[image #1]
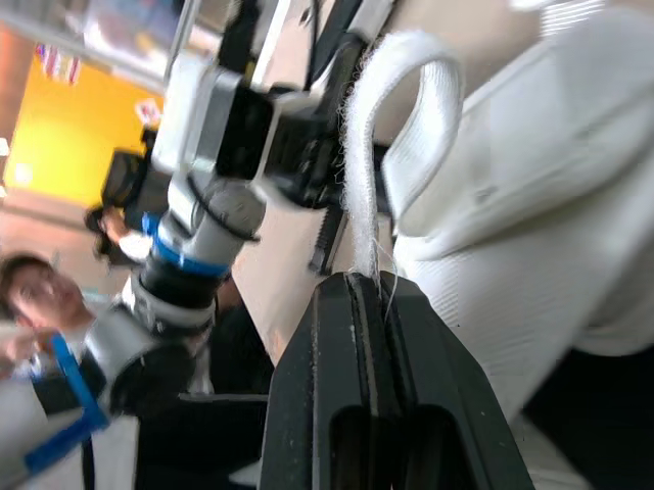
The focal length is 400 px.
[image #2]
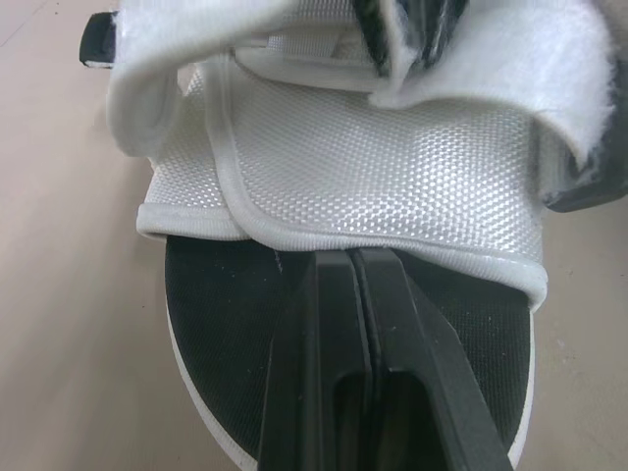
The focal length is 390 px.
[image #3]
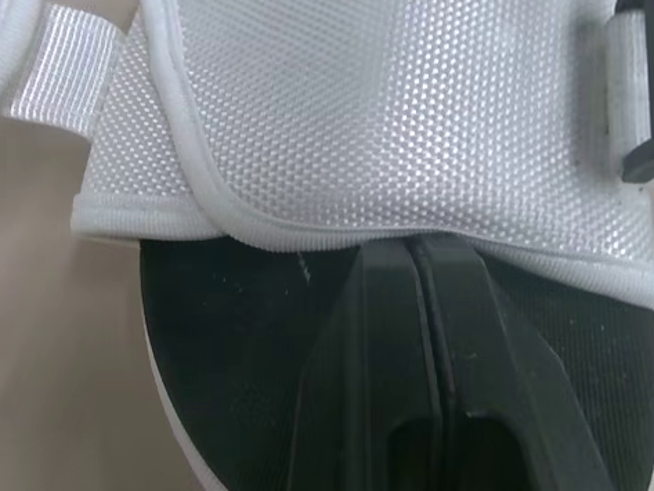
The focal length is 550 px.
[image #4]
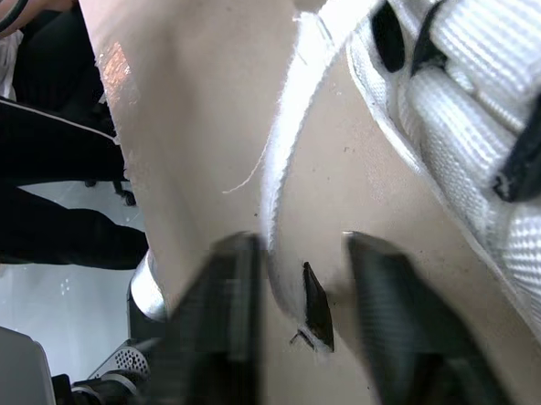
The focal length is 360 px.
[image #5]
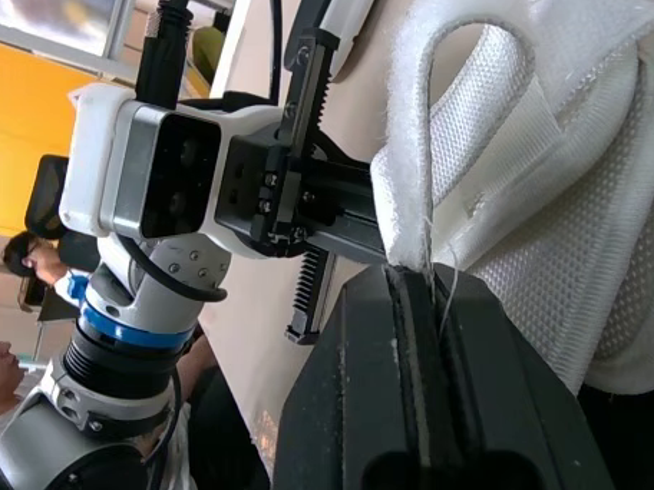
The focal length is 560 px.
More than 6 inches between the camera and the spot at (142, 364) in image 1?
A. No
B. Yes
B
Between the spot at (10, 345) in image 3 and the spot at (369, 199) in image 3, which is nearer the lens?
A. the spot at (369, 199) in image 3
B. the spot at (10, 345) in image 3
A
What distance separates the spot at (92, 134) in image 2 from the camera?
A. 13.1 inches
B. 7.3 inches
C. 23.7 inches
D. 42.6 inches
B
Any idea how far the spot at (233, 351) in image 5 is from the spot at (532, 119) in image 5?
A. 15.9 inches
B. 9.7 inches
A
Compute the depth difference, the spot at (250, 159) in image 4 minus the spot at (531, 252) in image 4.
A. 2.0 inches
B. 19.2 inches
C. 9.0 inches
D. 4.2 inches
D
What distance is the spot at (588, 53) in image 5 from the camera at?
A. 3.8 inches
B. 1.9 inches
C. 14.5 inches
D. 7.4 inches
A
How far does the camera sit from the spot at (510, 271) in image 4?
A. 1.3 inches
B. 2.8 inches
B
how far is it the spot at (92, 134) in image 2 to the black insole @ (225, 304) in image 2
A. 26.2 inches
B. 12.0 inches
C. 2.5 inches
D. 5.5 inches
D
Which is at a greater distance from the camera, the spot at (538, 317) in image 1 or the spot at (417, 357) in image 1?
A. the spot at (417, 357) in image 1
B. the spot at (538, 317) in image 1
B
